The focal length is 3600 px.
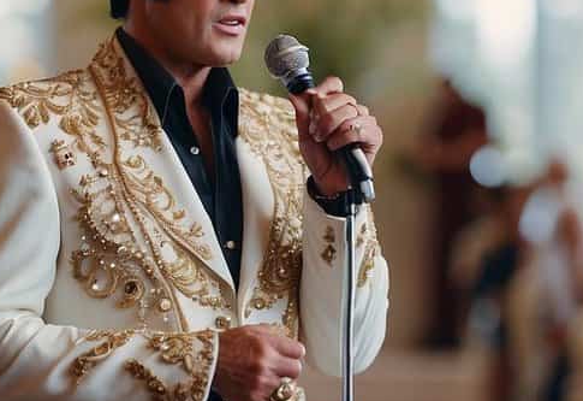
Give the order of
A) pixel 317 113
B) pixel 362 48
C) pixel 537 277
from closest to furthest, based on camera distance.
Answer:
pixel 317 113 < pixel 537 277 < pixel 362 48

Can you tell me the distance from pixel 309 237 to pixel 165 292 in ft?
0.75

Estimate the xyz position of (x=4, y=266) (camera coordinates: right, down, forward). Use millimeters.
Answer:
(-372, 86, 4667)

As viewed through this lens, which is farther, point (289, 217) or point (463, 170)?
point (463, 170)

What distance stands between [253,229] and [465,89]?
2515cm

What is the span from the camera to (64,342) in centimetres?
459

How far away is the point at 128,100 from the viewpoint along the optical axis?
502cm

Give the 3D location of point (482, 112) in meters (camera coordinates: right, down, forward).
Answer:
(1.49, -0.68, 28.07)

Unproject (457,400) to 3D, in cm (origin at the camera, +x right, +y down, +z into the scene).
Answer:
(123, 148, 2670)

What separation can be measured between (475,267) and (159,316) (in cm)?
2199

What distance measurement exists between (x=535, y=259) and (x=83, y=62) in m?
7.53

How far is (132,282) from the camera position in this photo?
4.86 meters

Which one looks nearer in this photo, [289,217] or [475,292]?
[289,217]

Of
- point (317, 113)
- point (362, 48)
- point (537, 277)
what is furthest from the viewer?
point (362, 48)

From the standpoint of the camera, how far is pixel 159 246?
4.85m

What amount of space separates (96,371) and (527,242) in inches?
829

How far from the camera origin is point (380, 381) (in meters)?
26.4

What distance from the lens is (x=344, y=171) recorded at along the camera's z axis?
478 centimetres

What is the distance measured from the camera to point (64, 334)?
462cm

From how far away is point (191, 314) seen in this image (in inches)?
191

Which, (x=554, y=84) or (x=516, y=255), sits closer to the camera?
(x=516, y=255)

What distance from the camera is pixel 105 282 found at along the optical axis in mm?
4879

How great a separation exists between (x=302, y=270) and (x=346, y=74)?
22.7 meters
